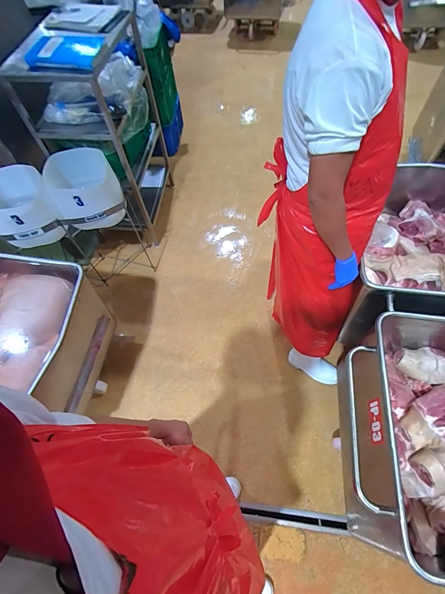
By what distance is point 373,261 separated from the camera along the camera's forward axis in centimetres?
131.7

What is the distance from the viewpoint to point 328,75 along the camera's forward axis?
596 mm

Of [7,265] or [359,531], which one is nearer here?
[359,531]

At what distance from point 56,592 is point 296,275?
1.092 metres

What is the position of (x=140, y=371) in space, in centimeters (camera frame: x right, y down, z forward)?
(-42.3, 38.1, 156.3)

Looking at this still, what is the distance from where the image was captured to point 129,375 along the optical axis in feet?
5.079

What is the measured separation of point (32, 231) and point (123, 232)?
1.971 ft

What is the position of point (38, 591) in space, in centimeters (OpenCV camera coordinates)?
(-11.5, 18.3, 19.0)

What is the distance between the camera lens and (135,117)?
1.579 m

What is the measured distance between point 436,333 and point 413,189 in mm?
736

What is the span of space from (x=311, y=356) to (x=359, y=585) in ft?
2.741

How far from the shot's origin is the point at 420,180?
137.8 cm

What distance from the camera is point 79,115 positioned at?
134.5 centimetres

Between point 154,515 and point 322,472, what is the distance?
3.977 feet

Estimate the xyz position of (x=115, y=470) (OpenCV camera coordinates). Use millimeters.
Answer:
(-103, 168, 294)

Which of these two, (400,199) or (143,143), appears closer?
(400,199)

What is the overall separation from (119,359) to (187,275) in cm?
60.6

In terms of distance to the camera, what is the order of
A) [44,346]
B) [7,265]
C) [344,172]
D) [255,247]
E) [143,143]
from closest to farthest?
1. [344,172]
2. [44,346]
3. [7,265]
4. [143,143]
5. [255,247]

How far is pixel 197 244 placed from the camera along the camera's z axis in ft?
6.369

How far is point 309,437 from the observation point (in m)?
1.367

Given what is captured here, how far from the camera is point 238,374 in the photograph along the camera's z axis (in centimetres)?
152.8

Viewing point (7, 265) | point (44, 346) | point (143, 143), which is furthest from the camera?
point (143, 143)

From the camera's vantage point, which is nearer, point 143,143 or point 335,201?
point 335,201
